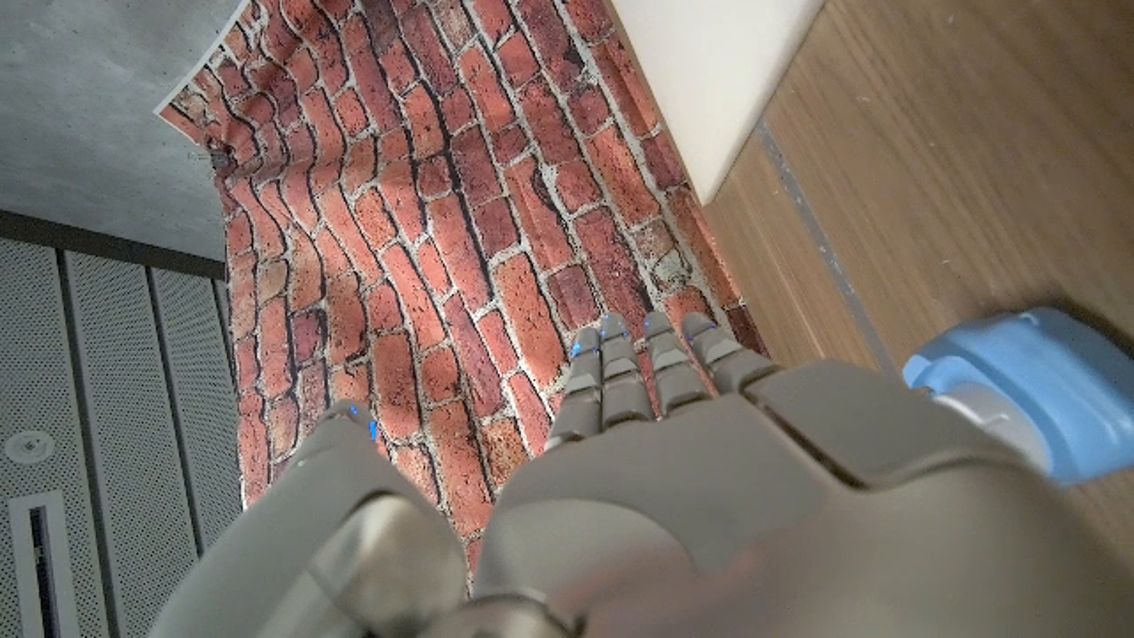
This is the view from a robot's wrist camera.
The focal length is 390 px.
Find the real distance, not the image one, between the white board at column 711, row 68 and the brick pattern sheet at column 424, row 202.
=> Around 48.9 cm
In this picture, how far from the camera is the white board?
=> Around 31.5 cm
